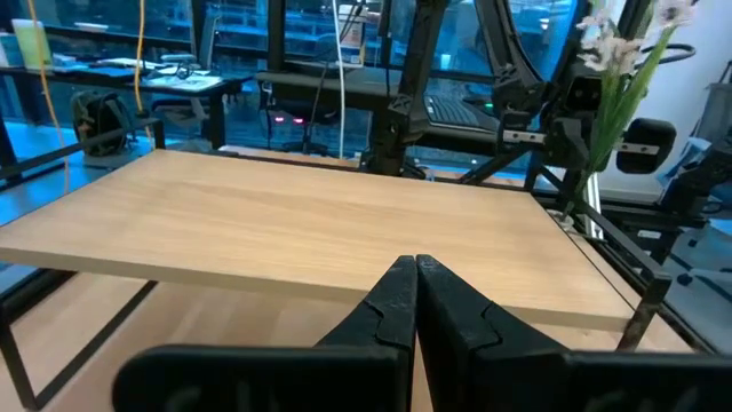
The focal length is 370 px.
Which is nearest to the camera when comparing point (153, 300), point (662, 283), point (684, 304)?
point (662, 283)

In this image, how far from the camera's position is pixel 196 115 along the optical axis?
98.98 inches

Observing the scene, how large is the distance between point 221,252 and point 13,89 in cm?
367.2

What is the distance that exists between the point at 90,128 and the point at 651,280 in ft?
10.97

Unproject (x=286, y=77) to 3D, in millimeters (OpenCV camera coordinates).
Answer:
(-237, -380, 1057)

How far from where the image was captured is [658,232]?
2.451 feet

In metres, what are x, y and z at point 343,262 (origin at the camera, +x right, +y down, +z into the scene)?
(-0.017, 0.035, 0.244)

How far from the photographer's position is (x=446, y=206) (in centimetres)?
34.6

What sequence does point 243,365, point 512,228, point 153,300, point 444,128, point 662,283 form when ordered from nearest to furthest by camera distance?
point 243,365 → point 662,283 → point 512,228 → point 153,300 → point 444,128

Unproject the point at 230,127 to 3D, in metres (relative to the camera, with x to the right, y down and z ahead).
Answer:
(-0.911, -0.540, 2.422)

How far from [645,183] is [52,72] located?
235.3 cm

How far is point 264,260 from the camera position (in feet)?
0.78

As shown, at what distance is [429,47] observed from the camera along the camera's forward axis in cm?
62.9

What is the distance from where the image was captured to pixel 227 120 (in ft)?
7.70

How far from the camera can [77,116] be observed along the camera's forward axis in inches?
104.94

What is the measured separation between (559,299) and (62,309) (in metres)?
0.46

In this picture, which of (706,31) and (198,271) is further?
(706,31)

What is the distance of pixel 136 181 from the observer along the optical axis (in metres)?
0.32

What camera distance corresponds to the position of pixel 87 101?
8.674 feet

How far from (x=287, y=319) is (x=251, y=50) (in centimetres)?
307.3

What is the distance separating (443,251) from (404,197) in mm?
94

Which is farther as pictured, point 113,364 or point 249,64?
point 249,64

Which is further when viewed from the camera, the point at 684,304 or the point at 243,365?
the point at 684,304
